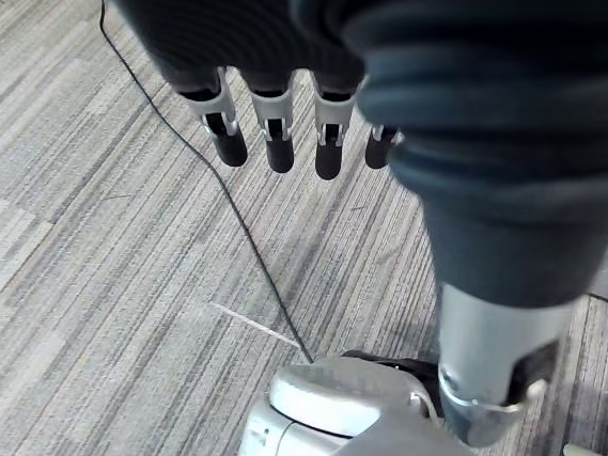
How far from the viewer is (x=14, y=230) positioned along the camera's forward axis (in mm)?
604

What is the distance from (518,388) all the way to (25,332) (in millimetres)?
694

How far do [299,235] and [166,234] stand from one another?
234mm

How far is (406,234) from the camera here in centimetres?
55.5

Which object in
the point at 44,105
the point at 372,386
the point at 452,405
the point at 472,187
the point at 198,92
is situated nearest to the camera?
the point at 472,187

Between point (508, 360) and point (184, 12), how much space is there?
4.36 inches

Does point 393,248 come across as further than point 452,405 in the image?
Yes

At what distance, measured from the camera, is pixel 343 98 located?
0.16m

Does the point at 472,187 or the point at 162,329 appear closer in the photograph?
the point at 472,187

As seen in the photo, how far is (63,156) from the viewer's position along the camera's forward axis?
2.127 ft

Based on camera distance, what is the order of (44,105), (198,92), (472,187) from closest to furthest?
1. (472,187)
2. (198,92)
3. (44,105)

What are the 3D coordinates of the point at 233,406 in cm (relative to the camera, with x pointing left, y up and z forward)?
(10.4, -26.5, 48.9)

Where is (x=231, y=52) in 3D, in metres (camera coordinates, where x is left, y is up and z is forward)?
(0.019, 0.046, 0.087)

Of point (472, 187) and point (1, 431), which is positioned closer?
point (472, 187)

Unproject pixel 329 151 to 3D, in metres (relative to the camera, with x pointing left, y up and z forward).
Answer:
(-0.015, 0.046, 0.194)

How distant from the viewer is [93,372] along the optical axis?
1.698ft

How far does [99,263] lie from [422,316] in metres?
0.55

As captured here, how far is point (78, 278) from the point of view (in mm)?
569

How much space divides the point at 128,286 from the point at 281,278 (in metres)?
0.25

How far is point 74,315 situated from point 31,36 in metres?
0.65

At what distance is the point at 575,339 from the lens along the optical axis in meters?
0.48

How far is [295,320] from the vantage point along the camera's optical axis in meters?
0.52

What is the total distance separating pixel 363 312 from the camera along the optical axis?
0.52 meters
